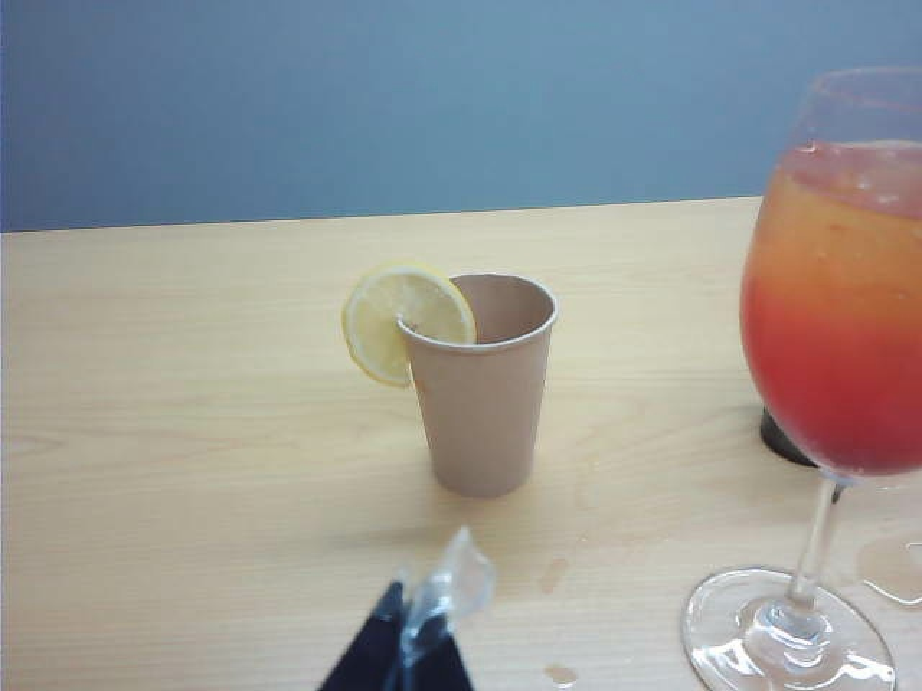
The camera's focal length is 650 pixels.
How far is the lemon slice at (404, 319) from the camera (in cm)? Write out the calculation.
Physical size ≈ 5.8 cm
Opposite edges: (348, 355), (457, 286)
Size in the image = √((457 - 348)² + (355 - 286)²) = 129 px
Depth = focal length · physical size / size in the image = 650 · 5.8 / 129 = 29.2 cm
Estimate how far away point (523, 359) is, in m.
0.28
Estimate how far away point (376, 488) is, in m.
0.33
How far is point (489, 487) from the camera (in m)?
0.32
